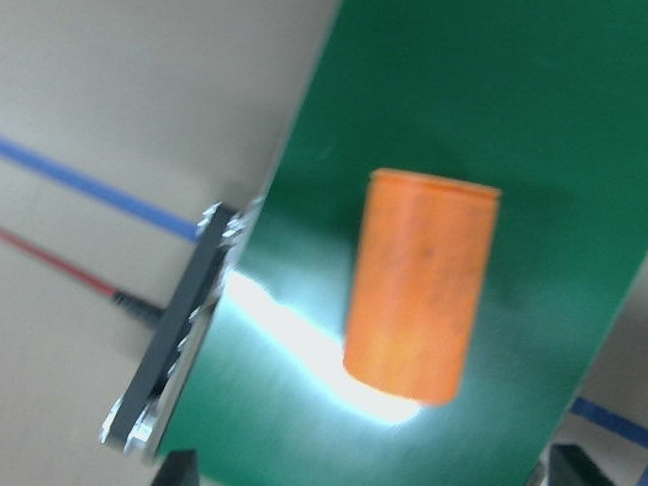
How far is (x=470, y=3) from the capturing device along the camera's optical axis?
0.221 metres

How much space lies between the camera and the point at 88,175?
318 millimetres

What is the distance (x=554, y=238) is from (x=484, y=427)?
8.2 cm

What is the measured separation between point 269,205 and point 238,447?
0.351 feet

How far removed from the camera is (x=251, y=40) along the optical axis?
30.1 centimetres

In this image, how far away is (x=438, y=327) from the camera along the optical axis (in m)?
0.198

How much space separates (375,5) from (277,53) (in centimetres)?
8.9

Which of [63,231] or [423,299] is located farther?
[63,231]

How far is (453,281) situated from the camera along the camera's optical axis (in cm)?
19.6

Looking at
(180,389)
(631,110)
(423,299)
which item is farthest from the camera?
(180,389)

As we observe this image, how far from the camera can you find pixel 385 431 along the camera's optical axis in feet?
0.788

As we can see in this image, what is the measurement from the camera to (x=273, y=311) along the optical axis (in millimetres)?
240

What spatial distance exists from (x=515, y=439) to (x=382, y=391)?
71 mm

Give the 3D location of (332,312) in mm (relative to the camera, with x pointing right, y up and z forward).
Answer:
(4, -29, 238)

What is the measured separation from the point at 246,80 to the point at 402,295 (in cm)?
16.3

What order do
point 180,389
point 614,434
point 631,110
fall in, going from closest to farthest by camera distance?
point 631,110 → point 180,389 → point 614,434

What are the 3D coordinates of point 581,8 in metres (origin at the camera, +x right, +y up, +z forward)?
(0.097, 0.088, 0.216)

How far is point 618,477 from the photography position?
0.307m

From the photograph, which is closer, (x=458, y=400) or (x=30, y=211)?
(x=458, y=400)

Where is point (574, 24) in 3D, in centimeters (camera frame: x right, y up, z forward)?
(9.4, 8.3, 21.7)

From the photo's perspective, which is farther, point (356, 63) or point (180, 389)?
point (180, 389)

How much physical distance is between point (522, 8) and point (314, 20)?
0.115 metres

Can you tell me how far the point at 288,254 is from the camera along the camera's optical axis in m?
0.237
